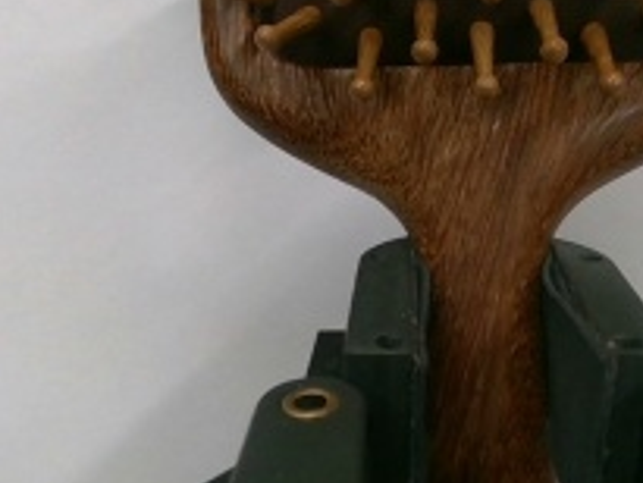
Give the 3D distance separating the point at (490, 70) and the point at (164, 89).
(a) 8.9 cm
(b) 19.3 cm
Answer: b
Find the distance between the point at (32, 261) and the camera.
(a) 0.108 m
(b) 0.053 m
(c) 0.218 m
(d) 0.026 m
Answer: c
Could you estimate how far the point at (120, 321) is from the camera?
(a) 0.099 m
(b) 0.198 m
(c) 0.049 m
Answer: b
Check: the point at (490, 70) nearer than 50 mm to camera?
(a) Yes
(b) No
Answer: b
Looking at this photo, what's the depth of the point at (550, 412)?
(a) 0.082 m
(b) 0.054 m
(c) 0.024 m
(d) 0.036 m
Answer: a
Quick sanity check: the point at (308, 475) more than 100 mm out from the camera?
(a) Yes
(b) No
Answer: b
